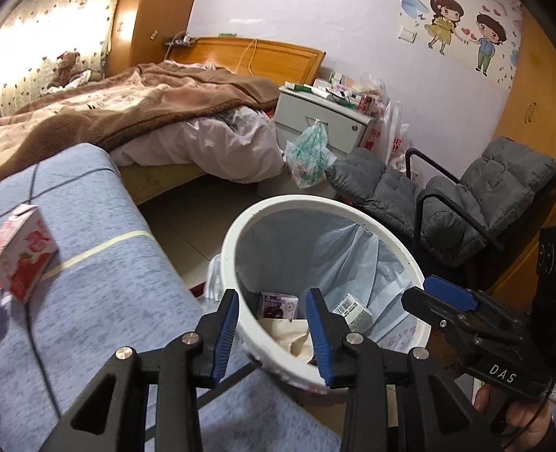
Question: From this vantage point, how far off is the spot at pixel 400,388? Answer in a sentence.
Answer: The range from the camera to the spot at pixel 400,388 is 0.058 m.

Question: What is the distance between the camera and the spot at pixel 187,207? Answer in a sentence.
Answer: Along the camera's viewing axis, the spot at pixel 187,207 is 0.994 m out.

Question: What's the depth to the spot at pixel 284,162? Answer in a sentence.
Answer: In this image, the depth of the spot at pixel 284,162 is roughly 0.949 m.

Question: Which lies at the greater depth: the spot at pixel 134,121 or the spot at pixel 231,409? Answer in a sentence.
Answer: Of the spot at pixel 134,121 and the spot at pixel 231,409, the one with the larger depth is the spot at pixel 134,121.

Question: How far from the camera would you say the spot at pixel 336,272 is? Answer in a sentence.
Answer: The spot at pixel 336,272 lies at roughly 0.332 m from the camera.

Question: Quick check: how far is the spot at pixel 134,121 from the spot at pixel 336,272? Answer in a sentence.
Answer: Measured in 3D, the distance from the spot at pixel 134,121 to the spot at pixel 336,272 is 0.596 m.

